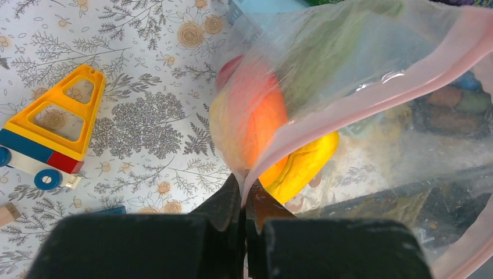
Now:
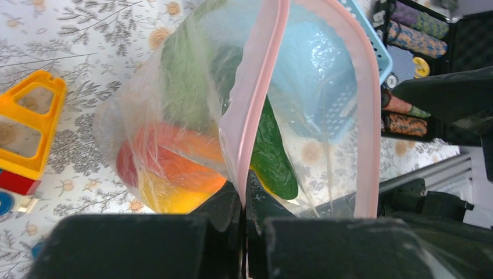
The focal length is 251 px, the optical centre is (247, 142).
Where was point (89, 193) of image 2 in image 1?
[123, 174]
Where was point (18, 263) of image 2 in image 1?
hidden
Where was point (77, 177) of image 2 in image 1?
[113, 160]
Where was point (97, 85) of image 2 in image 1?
[131, 77]
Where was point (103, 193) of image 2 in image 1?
[134, 176]
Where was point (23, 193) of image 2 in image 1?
[69, 172]
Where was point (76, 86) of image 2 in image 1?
[113, 78]
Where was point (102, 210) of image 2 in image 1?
[133, 191]
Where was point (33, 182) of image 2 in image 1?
[77, 162]
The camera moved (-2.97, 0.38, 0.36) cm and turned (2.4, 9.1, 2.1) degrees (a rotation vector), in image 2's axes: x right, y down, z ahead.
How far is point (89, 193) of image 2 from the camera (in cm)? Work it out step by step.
In image 1: (123, 174)
Lens distortion: small
Without the rotation = (123, 174) rotated by (-2.4, -9.1, -2.1) degrees = (69, 194)
Parallax in x = 69 - 89 = -20 px
Pixels from centre = 69 - 247 = -178 px
Depth = (focal length * move right - pixels from centre * move ahead) / parallax = (251 * (-2.97) - (-178) * 0.36) / (-20) = (-745.47 - (-64.08)) / (-20) = -681.39 / (-20) = 34.1 cm
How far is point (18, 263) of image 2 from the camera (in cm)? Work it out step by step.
In image 1: hidden, so can't triangulate
Depth by eye ≈ 32.3 cm
